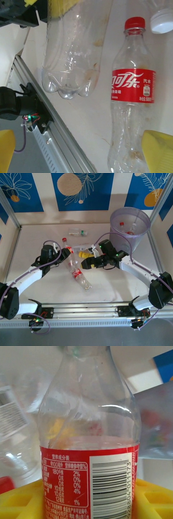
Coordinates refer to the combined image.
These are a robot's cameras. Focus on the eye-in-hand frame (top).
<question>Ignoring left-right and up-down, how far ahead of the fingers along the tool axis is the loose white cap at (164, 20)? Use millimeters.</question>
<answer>about 132 mm</answer>
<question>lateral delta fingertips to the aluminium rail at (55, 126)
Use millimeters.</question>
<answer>left: 63 mm</answer>
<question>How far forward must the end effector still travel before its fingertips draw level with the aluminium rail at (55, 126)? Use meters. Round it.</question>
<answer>about 0.24 m</answer>
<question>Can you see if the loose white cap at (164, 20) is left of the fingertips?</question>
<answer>no</answer>
